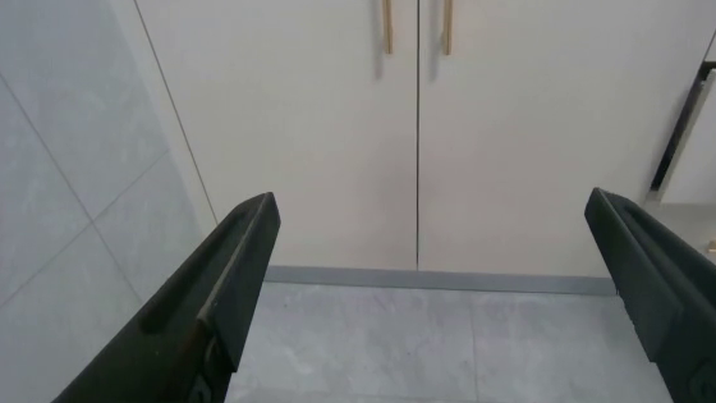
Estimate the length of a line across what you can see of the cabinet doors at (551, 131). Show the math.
Physical size ≈ 40.3 cm
Edges: (421, 131), (670, 131)
Size in pixels = 670 − 421 = 249 px
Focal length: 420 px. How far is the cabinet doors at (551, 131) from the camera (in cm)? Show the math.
Distance from the camera = focal length × physical size / size in pixels = 420 × 40.3 / 249 = 68.0 cm
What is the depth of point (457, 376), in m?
0.844
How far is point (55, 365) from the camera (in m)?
0.531
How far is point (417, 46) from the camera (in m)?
0.609
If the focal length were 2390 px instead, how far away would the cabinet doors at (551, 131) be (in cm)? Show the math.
Distance from the camera = focal length × physical size / size in pixels = 2390 × 40.3 / 249 = 386.8 cm
